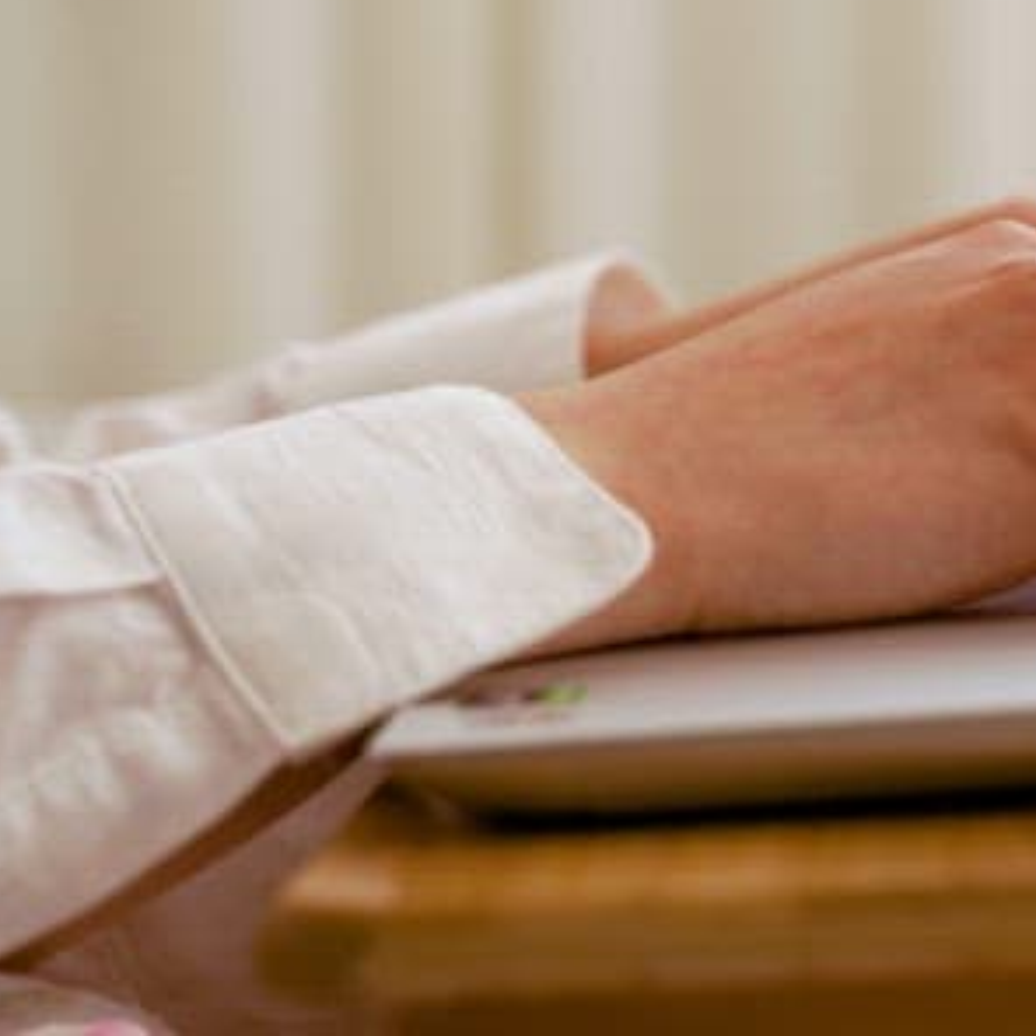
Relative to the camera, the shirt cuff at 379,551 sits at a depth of 22 in.
